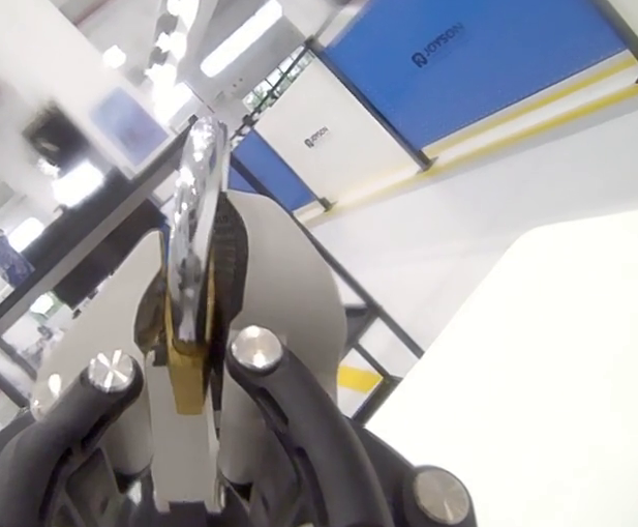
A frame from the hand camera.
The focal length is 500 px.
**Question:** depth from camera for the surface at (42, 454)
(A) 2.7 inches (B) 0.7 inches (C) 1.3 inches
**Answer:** (A) 2.7 inches

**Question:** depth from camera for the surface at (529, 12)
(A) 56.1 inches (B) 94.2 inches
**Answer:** (B) 94.2 inches

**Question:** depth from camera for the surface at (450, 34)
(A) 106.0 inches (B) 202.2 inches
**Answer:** (A) 106.0 inches

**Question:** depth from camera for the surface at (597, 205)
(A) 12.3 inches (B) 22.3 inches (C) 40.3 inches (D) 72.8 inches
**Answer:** (D) 72.8 inches

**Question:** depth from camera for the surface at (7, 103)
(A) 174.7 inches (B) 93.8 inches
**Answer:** (A) 174.7 inches

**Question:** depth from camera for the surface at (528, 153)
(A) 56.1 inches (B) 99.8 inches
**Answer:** (B) 99.8 inches

